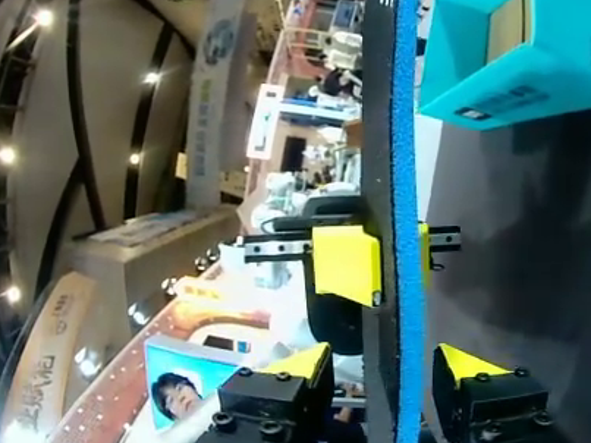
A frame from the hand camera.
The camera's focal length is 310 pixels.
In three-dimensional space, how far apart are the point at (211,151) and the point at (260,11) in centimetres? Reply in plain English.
Roughly 315.2 centimeters in a straight line.
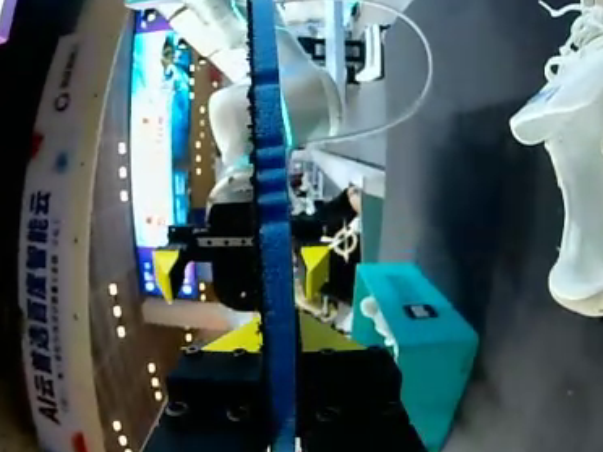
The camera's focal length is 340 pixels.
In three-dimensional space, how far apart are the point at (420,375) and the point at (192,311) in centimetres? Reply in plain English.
Roughly 661.0 centimeters in a straight line.
